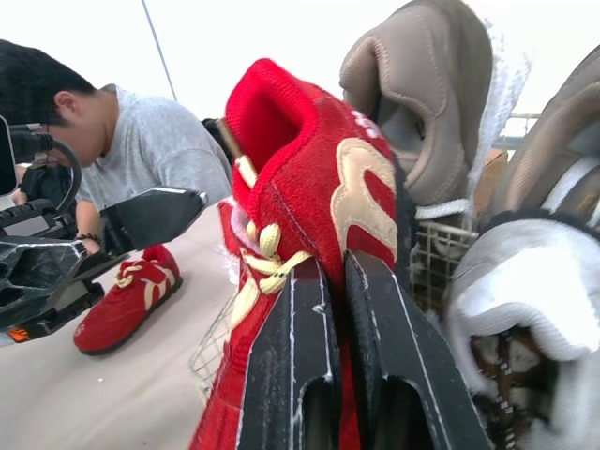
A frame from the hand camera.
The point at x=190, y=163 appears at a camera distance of 776mm.
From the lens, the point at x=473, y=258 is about 148mm away.
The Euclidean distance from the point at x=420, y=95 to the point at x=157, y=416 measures 338mm.
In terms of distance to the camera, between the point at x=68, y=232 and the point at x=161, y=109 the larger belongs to the point at x=161, y=109.
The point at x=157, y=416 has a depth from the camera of 332mm.
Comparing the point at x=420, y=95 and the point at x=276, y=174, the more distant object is the point at x=420, y=95.
